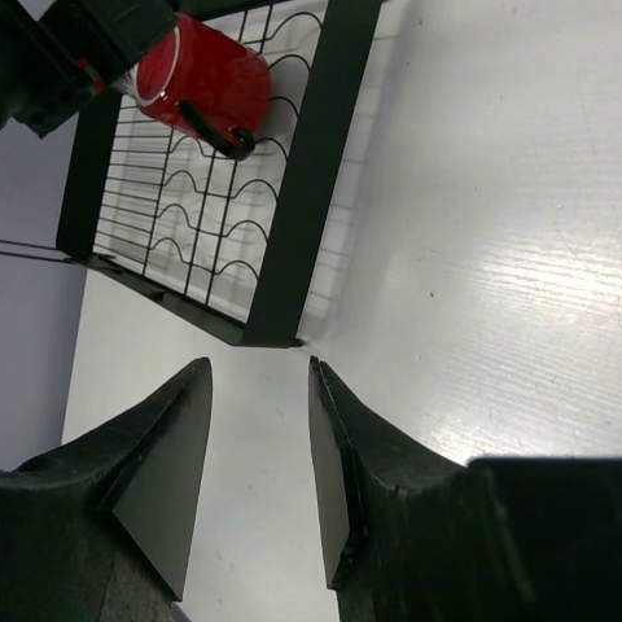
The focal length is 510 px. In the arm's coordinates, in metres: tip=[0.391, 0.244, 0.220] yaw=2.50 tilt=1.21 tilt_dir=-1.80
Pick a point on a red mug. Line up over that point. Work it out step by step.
Red mug: at (201, 83)
Spot straight below the gripper: (533, 379)
Gap right in the picture ≈ -0.191 m
Gap up in the picture ≈ 0.229 m
Picture right, in the arm's axes = (cos(yaw), sin(yaw)) = (cos(2.50), sin(2.50)) = (-0.801, 0.598)
Picture up, in the arm's axes = (-sin(yaw), cos(yaw)) = (-0.598, -0.801)
Move = gap right * picture right + gap up * picture up = -0.191 * (-0.801, 0.598) + 0.229 * (-0.598, -0.801) = (0.016, -0.298) m
New position = tip + move = (0.391, 0.244) + (0.016, -0.298) = (0.407, -0.054) m
Length of the move = sqrt(0.016^2 + (-0.298)^2) = 0.298 m
Lined up to begin with (within 0.02 m)? 0.298 >= 0.02, so no
